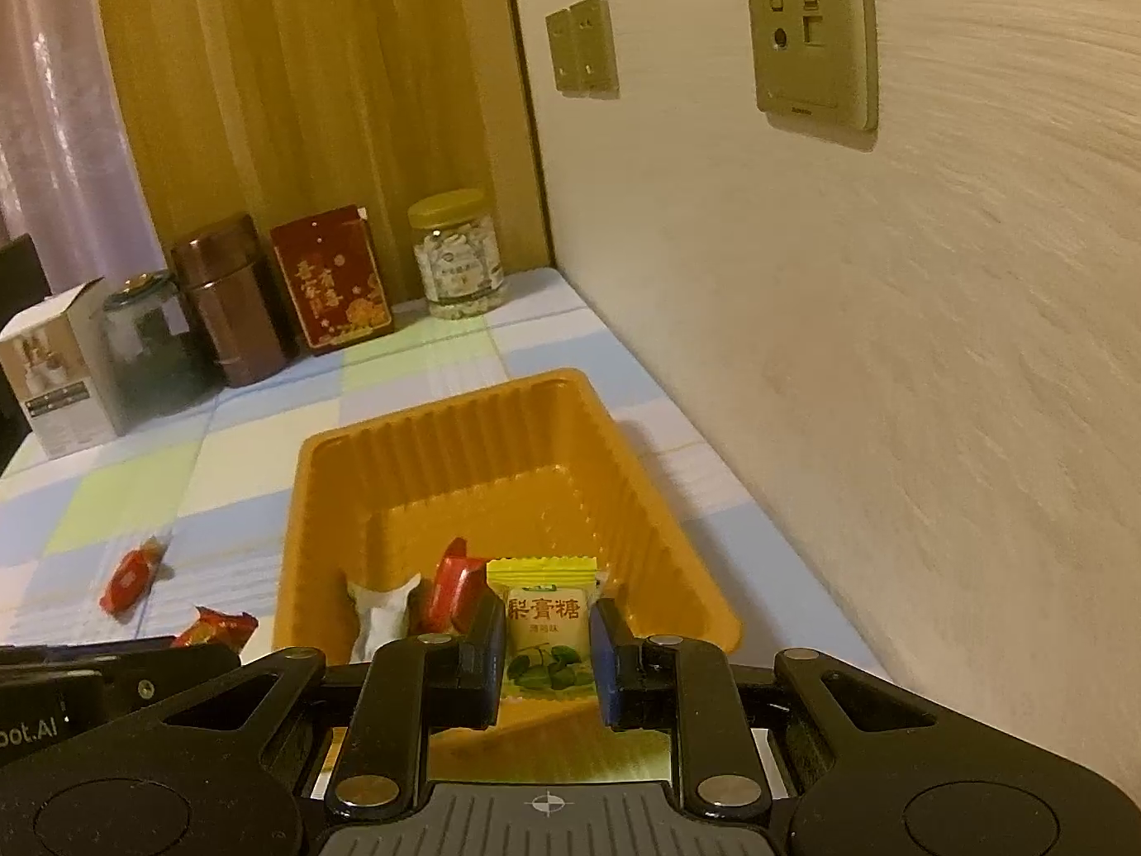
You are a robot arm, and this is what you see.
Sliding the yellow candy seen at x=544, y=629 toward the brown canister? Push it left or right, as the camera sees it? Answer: Left.
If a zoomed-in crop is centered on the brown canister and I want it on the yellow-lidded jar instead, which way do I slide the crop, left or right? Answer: Right.
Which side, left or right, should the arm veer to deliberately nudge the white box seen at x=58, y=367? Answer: Left.
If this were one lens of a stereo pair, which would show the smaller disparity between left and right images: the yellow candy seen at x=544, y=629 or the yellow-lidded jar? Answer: The yellow-lidded jar.
